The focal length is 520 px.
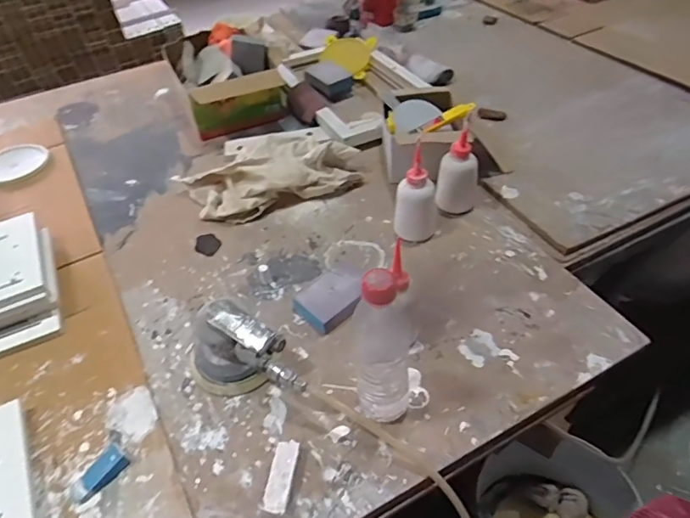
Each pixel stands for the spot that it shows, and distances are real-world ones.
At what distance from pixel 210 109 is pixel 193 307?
46.0 centimetres

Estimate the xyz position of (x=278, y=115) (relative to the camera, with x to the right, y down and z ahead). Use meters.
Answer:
(-0.143, -0.310, 1.114)

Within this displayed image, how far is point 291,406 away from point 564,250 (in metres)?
0.477

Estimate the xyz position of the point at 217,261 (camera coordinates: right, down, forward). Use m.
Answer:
(-0.201, 0.005, 0.813)

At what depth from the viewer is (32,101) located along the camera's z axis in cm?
119.0

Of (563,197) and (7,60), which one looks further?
(7,60)

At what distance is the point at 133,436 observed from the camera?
1.985ft

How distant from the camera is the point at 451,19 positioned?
146.0 centimetres

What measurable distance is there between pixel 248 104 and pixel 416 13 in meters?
0.673

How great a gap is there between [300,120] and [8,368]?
68.8 cm

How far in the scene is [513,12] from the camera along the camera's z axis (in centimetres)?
146.6

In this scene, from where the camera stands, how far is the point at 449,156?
798 mm

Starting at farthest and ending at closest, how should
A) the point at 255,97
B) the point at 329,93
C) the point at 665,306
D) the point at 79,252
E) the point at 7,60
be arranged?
the point at 7,60 → the point at 665,306 → the point at 329,93 → the point at 255,97 → the point at 79,252

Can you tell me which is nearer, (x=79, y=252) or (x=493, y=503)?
(x=79, y=252)

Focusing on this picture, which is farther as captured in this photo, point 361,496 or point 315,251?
point 315,251

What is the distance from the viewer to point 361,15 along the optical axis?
1.445 m

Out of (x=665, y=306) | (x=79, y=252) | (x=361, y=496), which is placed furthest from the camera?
(x=665, y=306)

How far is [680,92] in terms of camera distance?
3.562 feet

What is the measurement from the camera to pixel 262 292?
761mm

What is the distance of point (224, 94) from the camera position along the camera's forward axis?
0.995 m

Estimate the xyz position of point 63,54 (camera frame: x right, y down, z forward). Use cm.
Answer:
(-100.6, -72.8, 184.1)

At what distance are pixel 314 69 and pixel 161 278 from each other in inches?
26.47

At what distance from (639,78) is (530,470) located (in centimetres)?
89.9
